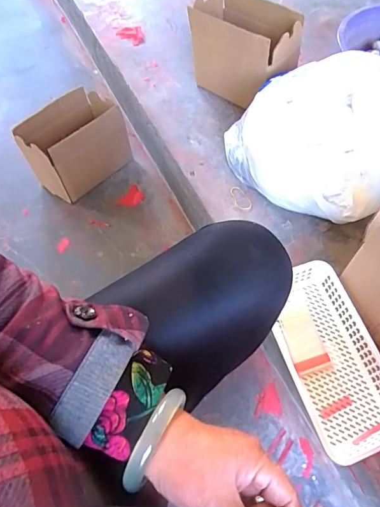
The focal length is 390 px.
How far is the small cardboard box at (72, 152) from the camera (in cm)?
92.0
